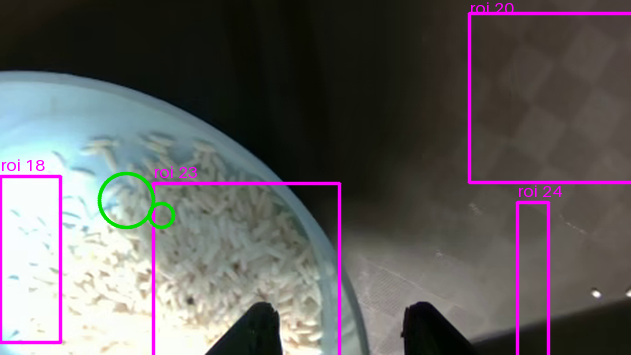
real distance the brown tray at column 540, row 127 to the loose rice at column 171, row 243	11cm
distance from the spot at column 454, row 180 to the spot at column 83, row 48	11cm
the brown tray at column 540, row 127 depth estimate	12cm
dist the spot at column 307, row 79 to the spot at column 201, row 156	3cm
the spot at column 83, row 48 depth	12cm
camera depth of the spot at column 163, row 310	12cm
